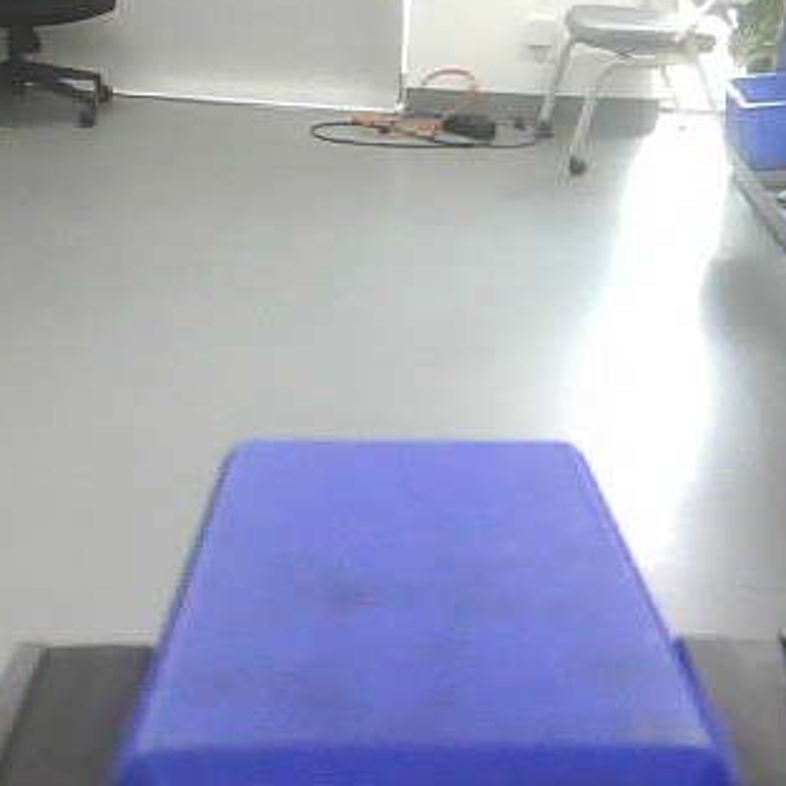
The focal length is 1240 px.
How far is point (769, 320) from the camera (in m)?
2.811
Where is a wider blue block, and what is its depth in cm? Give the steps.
Location: (423, 764)
Edge pixels: (129, 735), (716, 735)
Size in the image = 716 - 129 = 587 px
Actual size ~ 3.9 cm
Depth = focal length * actual size / size in the image = 1240 * 3.9 / 587 = 8.2 cm
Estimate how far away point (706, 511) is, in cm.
207.5
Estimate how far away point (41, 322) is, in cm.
264.6
